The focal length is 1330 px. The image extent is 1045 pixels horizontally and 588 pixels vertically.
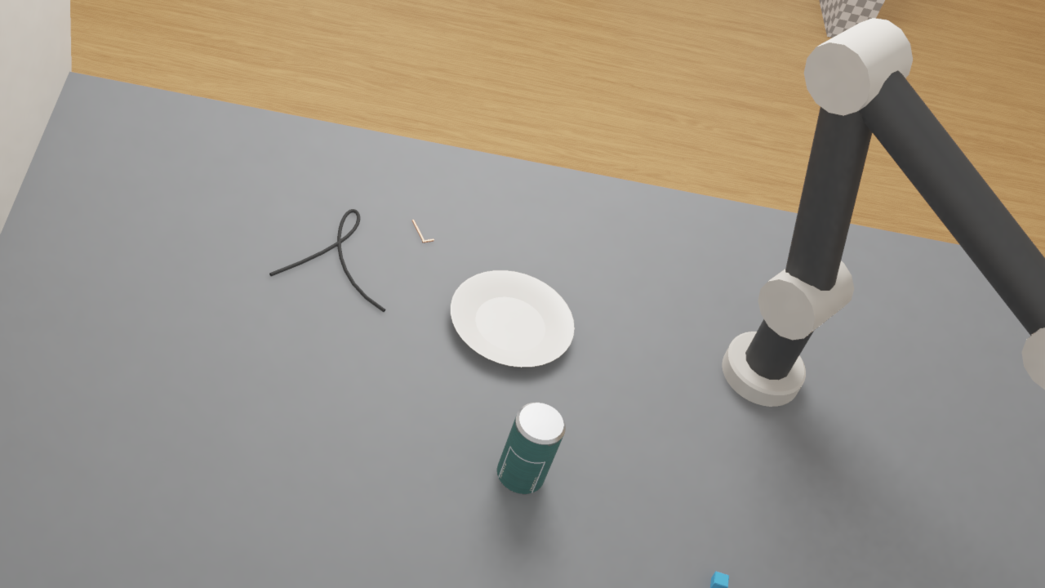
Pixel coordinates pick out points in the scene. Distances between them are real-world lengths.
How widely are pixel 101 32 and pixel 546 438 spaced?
2.240m

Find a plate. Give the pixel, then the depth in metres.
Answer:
(512, 318), 1.963 metres

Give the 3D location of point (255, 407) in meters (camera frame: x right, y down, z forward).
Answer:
(-0.353, 0.151, 1.756)

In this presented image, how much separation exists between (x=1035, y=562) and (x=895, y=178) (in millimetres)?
2051

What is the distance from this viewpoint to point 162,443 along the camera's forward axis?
5.534 ft

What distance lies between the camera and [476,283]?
197.8cm

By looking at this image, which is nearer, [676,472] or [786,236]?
[676,472]

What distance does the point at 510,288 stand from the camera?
6.549 feet

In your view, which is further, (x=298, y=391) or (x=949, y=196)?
(x=298, y=391)

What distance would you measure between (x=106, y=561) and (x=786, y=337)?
37.32 inches

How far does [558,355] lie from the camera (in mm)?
1915

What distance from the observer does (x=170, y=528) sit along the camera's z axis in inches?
63.34

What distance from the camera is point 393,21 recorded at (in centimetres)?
373.4

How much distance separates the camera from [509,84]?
3.664 metres

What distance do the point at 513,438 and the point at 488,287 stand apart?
13.71 inches

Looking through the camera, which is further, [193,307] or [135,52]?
[135,52]

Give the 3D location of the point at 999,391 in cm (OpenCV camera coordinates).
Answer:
(75.7, 15.5, 210.5)

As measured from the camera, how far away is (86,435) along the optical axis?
1.669 m
